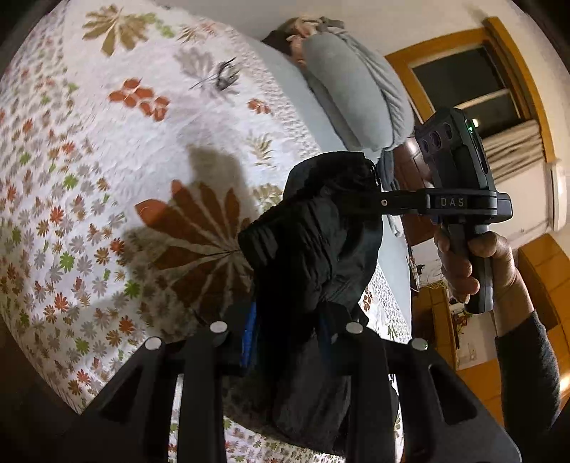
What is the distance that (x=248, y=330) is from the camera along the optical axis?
8.0 centimetres

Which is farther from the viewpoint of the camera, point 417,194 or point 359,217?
point 359,217

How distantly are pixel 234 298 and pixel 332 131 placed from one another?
96.3 centimetres

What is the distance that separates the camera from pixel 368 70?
0.81m

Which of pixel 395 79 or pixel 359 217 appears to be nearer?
pixel 359 217

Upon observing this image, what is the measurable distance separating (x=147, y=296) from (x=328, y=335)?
0.15m

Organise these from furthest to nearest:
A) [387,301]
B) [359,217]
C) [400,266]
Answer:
[400,266], [387,301], [359,217]

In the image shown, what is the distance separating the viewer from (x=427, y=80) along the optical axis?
135.3 cm

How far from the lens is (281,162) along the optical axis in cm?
43.4

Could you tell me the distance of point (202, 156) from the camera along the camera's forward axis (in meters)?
0.25

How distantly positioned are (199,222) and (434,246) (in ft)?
8.07

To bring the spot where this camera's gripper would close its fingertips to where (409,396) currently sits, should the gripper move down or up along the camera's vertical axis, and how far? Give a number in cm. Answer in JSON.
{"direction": "down", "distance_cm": 2.0}

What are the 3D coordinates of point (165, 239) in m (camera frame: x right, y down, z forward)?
(-0.111, 0.004, 0.175)

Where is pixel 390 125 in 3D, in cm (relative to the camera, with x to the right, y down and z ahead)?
(52.9, -56.1, 92.8)

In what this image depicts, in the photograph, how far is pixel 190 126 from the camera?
236 millimetres

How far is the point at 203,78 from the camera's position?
0.29 m

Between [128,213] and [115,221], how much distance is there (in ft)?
0.05

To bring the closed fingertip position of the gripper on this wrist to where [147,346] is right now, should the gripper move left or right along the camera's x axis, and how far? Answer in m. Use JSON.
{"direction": "left", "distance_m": 0.052}

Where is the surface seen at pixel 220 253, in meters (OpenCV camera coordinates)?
(-0.073, 0.021, 0.231)

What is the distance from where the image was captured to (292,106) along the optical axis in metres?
0.62

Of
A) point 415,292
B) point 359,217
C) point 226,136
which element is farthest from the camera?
point 415,292

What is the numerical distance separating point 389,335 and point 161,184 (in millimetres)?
801

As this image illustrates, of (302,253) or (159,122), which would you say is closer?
(302,253)

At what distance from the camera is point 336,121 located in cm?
98.8

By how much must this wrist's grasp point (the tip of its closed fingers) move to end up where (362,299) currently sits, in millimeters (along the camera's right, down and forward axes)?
(215, 152, 451)

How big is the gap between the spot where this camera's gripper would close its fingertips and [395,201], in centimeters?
10.1

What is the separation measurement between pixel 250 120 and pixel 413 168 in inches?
70.31
